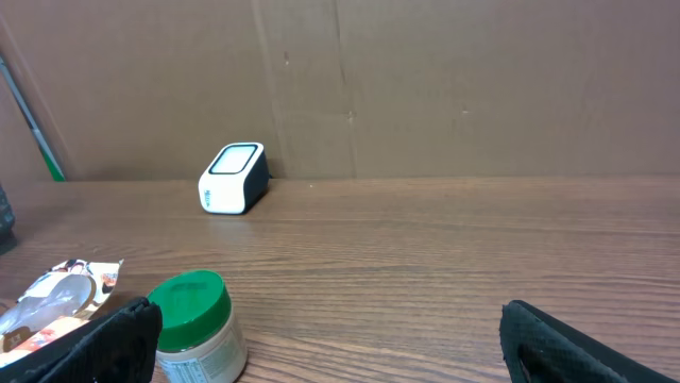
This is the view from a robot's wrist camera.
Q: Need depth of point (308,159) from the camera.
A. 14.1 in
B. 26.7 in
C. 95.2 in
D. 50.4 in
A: B
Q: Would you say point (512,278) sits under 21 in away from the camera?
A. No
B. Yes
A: B
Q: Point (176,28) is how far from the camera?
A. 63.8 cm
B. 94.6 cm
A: A
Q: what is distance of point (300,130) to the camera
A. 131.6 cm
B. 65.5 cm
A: B
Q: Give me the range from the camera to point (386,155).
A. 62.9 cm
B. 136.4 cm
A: A
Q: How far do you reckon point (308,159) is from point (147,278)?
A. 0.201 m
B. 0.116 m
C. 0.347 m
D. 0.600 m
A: C
